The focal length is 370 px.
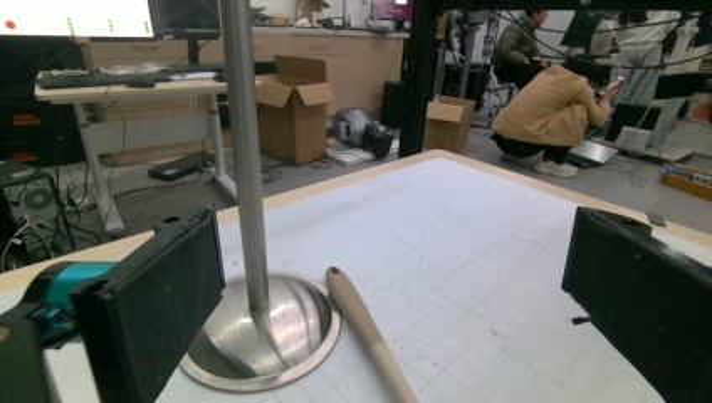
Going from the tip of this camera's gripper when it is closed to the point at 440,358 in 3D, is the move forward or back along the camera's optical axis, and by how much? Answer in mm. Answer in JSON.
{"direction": "forward", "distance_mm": 197}

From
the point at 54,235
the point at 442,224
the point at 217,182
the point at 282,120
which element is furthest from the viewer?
the point at 282,120

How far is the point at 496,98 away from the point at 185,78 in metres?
3.434

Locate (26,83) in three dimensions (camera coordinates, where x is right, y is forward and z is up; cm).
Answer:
(-174.1, 191.0, 62.5)

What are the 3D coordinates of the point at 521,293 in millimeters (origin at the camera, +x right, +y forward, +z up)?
(180, 395, -100)

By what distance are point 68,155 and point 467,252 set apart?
2.630 meters

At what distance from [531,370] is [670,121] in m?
4.040

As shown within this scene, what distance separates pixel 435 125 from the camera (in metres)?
2.883

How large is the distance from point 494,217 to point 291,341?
1.216 ft

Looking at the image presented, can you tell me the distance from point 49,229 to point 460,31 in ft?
11.139

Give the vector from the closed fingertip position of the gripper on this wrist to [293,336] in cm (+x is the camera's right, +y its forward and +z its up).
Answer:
(-6.5, 20.6, -11.1)

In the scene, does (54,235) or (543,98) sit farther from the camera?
(543,98)

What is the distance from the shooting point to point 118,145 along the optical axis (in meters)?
1.736

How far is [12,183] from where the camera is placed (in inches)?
49.55

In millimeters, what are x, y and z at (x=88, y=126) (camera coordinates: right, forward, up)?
(-1185, 1597, 330)

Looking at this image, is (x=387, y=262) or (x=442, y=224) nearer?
(x=387, y=262)

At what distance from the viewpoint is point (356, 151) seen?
104.49 inches

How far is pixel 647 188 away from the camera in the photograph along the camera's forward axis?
8.117 feet

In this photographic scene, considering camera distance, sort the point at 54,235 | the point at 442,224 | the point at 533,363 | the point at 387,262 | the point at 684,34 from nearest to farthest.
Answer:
the point at 533,363, the point at 387,262, the point at 442,224, the point at 54,235, the point at 684,34

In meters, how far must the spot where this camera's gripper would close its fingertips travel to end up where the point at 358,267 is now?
0.317

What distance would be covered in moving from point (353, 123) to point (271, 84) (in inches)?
26.26

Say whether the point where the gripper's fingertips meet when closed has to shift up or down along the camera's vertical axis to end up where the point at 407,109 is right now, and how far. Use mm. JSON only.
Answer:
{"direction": "up", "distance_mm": 411}

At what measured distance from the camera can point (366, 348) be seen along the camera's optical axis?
1.017 feet

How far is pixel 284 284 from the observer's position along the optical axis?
37.7 centimetres

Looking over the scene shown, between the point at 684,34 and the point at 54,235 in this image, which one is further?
the point at 684,34

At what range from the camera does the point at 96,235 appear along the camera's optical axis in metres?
1.543

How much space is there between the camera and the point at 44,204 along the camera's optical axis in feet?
4.397
